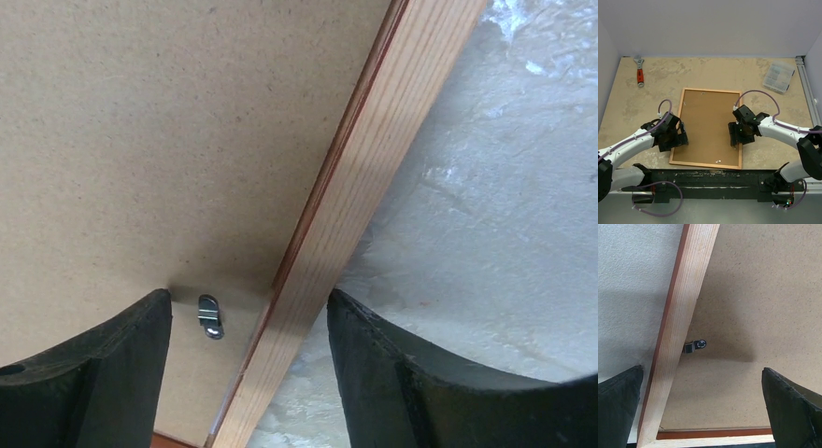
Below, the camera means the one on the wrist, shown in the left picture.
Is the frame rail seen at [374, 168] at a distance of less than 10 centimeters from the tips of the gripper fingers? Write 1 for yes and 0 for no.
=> 1
